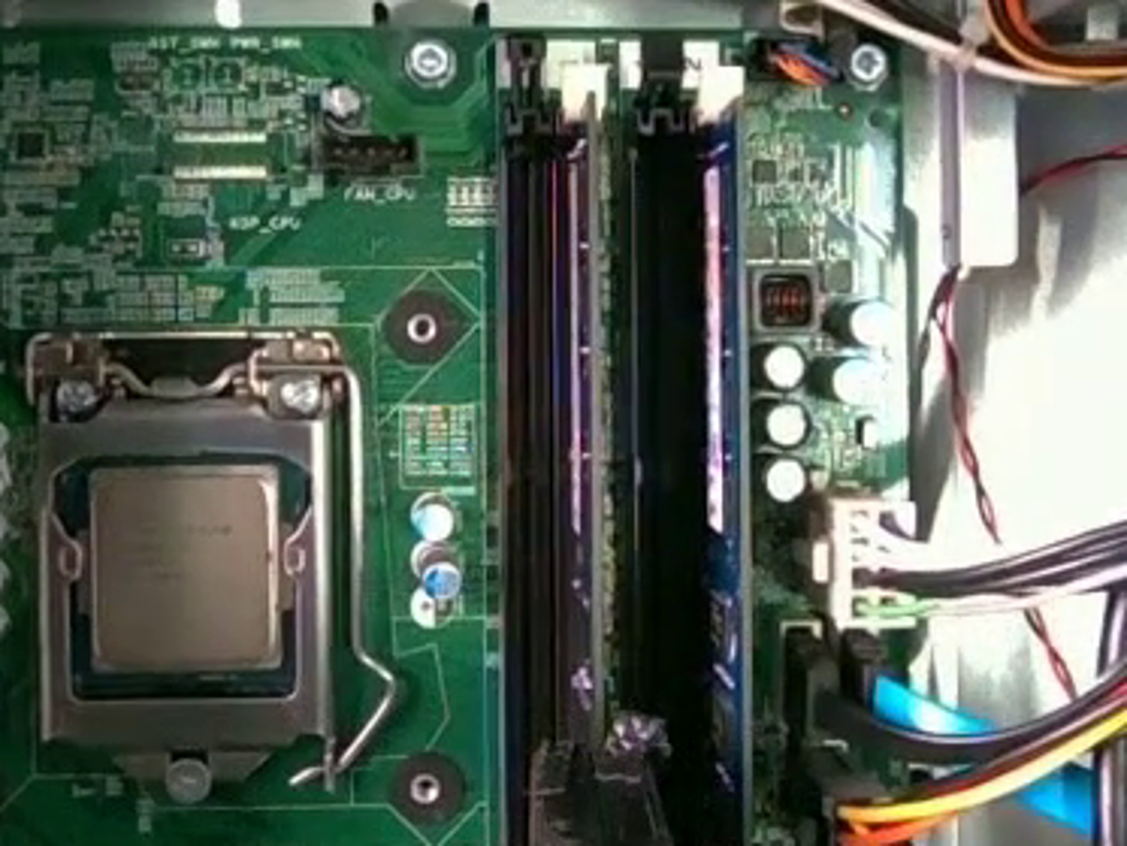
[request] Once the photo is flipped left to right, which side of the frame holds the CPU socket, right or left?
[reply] Right.
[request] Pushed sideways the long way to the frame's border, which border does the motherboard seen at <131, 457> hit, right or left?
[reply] Right.
